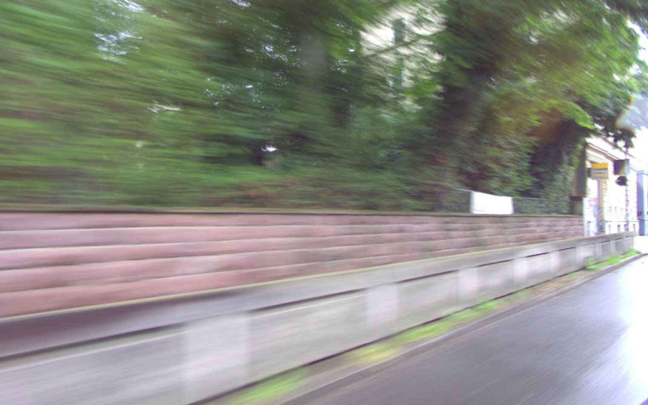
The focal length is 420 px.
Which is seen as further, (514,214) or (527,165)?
(527,165)

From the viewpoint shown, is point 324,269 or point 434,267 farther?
point 324,269

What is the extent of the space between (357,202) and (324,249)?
234 cm

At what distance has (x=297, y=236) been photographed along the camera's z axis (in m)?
6.42

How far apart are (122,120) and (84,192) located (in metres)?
1.06

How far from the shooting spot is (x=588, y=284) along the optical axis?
949 cm

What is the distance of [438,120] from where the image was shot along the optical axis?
10579mm

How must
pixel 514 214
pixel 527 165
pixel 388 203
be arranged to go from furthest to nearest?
pixel 527 165
pixel 514 214
pixel 388 203

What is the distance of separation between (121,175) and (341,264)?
371 cm

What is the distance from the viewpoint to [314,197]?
7921mm

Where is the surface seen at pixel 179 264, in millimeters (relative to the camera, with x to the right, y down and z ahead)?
(-1736, 714, 4947)

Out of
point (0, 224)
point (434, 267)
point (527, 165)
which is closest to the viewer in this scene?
point (0, 224)

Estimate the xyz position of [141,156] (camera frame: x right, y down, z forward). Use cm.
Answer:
(-233, -57, 527)

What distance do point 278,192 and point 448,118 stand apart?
5477 mm

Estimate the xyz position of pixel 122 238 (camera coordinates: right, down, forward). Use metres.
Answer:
(-2.20, 0.38, 4.48)

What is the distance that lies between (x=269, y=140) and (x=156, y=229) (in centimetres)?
295

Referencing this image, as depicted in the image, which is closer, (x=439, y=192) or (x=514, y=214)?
(x=439, y=192)

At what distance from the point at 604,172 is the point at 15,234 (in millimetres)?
22107

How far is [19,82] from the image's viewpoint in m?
4.84

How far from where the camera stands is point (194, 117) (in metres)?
5.84

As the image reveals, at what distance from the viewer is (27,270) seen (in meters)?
3.80

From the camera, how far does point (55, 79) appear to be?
4.34 m

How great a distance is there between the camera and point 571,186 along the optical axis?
19.4 metres
